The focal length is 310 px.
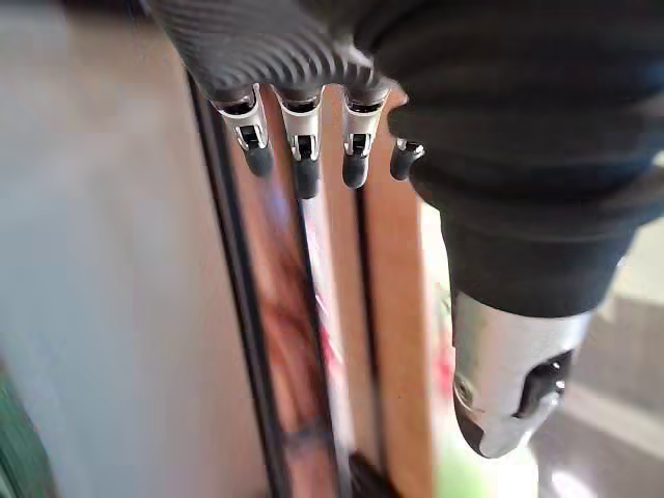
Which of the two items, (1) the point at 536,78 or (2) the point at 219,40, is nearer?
(1) the point at 536,78

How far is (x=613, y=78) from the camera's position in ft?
0.14

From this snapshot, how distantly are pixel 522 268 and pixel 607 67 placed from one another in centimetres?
3.5

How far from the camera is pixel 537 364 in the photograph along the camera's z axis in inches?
2.98

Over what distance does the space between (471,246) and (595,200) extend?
22 millimetres

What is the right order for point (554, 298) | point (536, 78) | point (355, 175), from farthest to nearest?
point (355, 175), point (554, 298), point (536, 78)

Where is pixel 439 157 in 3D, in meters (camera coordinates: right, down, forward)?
(0.020, -0.020, 0.063)

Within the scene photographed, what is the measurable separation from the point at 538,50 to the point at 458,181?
0.077ft

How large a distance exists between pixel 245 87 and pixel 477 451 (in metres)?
0.13

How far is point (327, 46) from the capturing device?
2.58 inches

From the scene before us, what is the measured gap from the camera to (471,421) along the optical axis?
0.306 ft

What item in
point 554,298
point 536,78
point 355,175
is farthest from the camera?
point 355,175

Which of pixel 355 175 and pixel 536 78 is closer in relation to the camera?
pixel 536 78

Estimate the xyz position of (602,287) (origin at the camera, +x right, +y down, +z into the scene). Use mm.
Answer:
(54, 6, 65)

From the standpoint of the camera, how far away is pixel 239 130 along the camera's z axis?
0.423ft

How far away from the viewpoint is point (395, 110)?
0.07 meters

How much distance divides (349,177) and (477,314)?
12.5 centimetres

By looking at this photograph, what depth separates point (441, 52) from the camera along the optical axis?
50mm

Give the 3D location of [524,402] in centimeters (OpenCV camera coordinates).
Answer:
(4.8, 3.7, 8.2)

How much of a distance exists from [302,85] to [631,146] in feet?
0.23

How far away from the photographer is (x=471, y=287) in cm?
7.4

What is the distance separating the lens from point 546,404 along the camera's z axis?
8.1 cm
